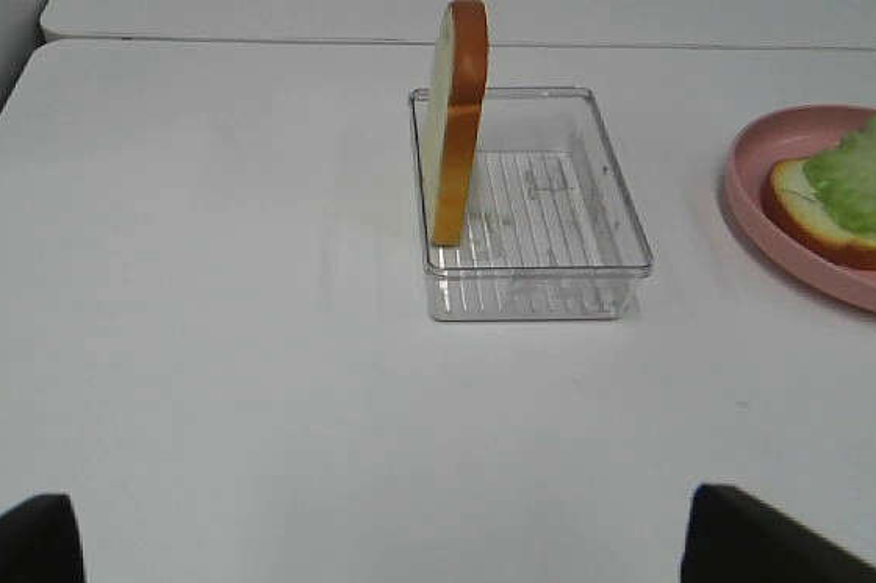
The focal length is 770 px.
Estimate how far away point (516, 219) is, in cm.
54.6
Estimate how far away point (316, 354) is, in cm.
46.1
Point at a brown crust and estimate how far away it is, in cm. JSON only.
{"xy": [851, 257], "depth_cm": 50.2}
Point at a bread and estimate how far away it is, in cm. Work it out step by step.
Location: (789, 202)
Edge pixels: (771, 173), (871, 269)
Size in the image = √((871 - 771)² + (269 - 173)²) = 139 px
Physical size ≈ 9.2 cm
Depth = focal length × physical size / size in the image = 770 × 9.2 / 139 = 51.0 cm
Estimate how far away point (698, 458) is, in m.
0.42
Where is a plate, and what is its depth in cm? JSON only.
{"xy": [800, 132], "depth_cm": 59.0}
